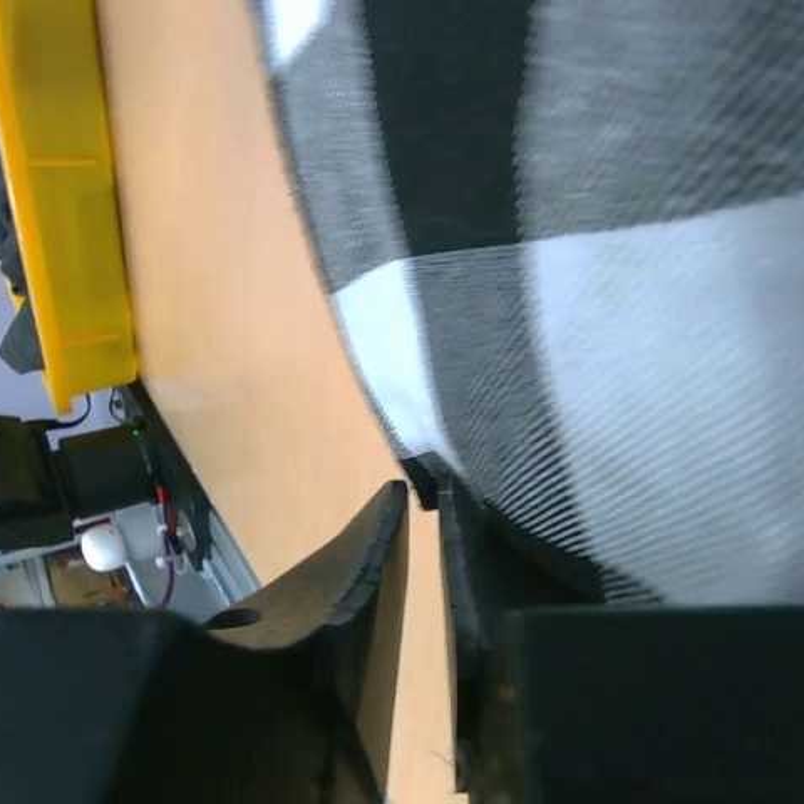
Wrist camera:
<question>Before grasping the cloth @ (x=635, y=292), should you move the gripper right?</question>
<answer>yes</answer>
